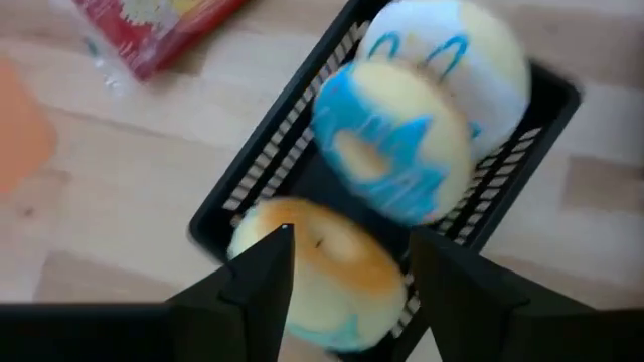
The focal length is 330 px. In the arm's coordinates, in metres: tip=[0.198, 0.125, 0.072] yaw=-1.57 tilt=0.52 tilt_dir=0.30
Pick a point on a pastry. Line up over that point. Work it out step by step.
Pastry: at (332, 255)
Going straight down, the gripper lands at: (361, 235)
Offset right in the image ≈ -0.012 m
Offset up in the image ≈ -0.009 m
Image right, in the arm's axes = (cos(yaw), sin(yaw)) = (cos(-1.57), sin(-1.57)) = (0.001, -1.000)
Image up, in the arm's axes = (-sin(yaw), cos(yaw)) = (1.000, 0.001)
Move = offset right × image right + offset up × image up = -0.012 × (0.001, -1.000) + (-0.009) × (1.000, 0.001) = (-0.009, 0.012) m
Goal = tip + move = (0.198, 0.125) + (-0.009, 0.012) = (0.189, 0.137) m
Length of the move = √((-0.009)² + 0.012²) = 0.015 m
Lined up before the move (within 0.02 m)? 0.015 < 0.02, so yes
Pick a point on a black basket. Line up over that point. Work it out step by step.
Black basket: at (252, 181)
Going straight down, the gripper lands at: (361, 235)
Offset right in the image ≈ -0.058 m
Offset up in the image ≈ 0.026 m
Image right, in the arm's axes = (cos(yaw), sin(yaw)) = (cos(-1.57), sin(-1.57)) = (0.001, -1.000)
Image up, in the arm's axes = (-sin(yaw), cos(yaw)) = (1.000, 0.001)
Move = offset right × image right + offset up × image up = -0.058 × (0.001, -1.000) + 0.026 × (1.000, 0.001) = (0.026, 0.058) m
Goal = tip + move = (0.198, 0.125) + (0.026, 0.058) = (0.224, 0.183) m
Length of the move = √(0.026² + 0.058²) = 0.064 m
Lined up before the move (within 0.02 m)? 0.064 ≥ 0.02, so no
